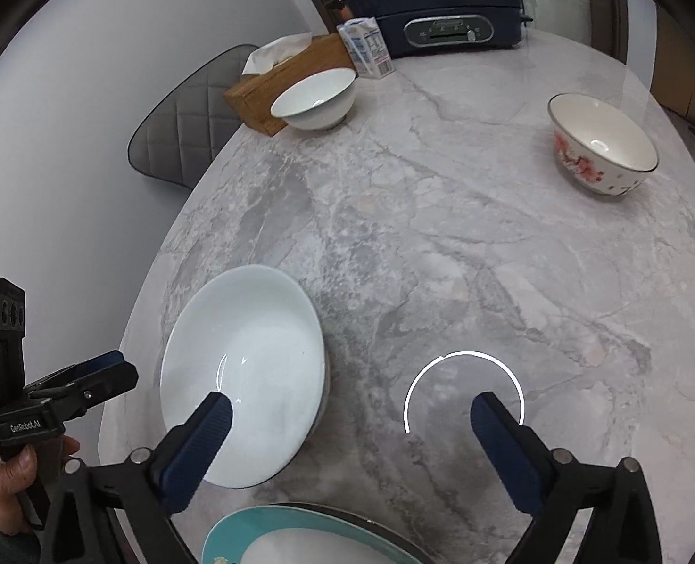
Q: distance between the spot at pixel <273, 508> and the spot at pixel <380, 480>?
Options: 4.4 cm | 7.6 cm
7.6 cm

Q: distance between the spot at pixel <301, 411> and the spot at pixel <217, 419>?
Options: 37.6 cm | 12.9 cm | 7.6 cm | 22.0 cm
12.9 cm

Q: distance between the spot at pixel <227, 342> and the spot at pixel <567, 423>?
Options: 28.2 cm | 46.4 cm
28.2 cm

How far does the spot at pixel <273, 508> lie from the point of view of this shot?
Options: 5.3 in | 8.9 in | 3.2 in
5.3 in

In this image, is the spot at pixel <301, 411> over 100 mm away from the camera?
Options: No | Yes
Yes

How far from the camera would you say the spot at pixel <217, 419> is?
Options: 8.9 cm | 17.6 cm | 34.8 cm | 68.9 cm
8.9 cm

